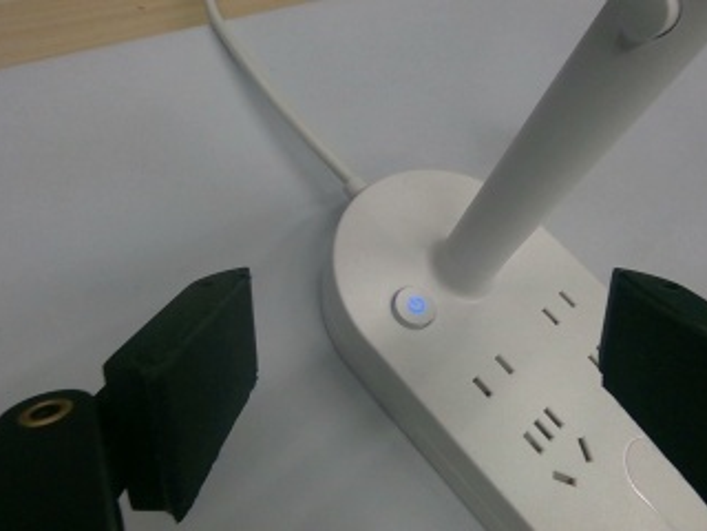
Q: Hey, how wide's the little round button at x=412, y=304? Reply in plain English.
A: Maybe 15mm.
Q: the depth at the little round button at x=412, y=304? Reply in plain English.
A: It's about 171mm away.
